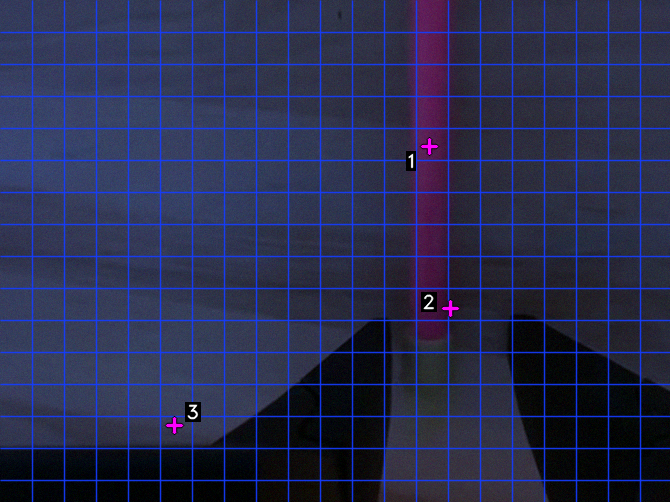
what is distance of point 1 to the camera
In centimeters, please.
9.3 centimetres

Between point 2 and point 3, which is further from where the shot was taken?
point 3

